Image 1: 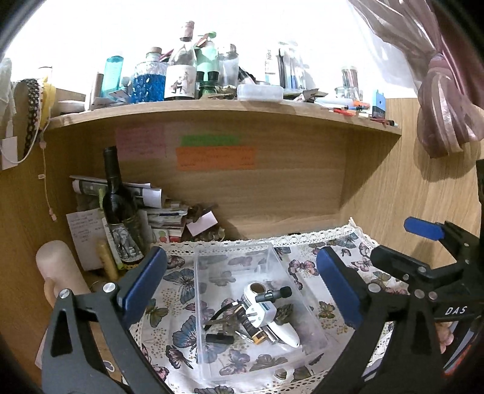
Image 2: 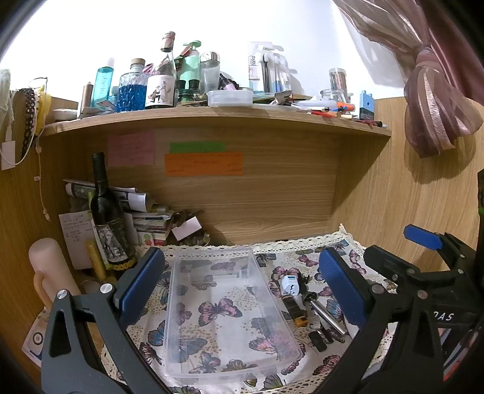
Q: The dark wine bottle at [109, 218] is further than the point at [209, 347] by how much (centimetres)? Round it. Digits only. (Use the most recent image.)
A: 7
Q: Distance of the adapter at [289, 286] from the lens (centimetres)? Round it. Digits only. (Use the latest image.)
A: 33
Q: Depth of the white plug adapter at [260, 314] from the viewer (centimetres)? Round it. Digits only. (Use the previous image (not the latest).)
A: 24
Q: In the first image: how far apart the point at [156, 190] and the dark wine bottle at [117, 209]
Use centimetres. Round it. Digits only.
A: 10
